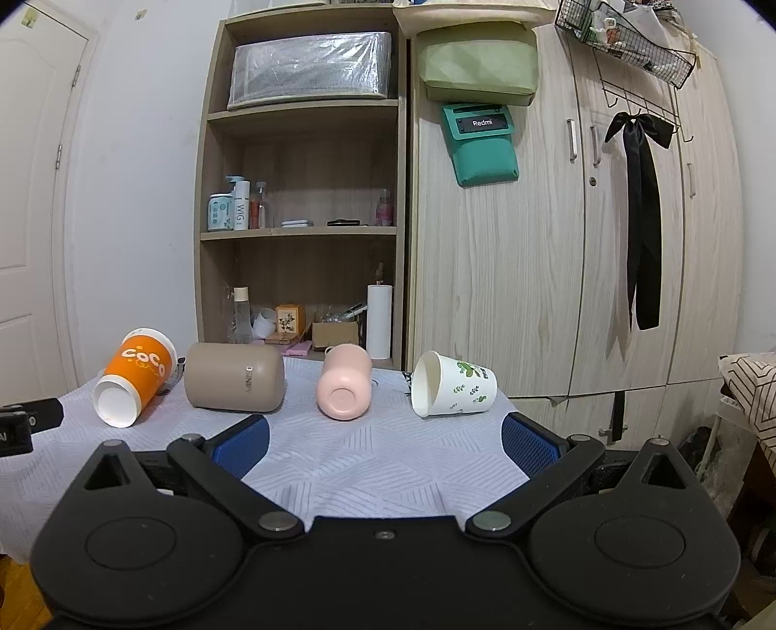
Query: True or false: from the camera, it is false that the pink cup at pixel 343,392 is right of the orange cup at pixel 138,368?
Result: false
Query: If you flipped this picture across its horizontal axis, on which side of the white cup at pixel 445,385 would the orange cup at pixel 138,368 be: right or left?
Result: left
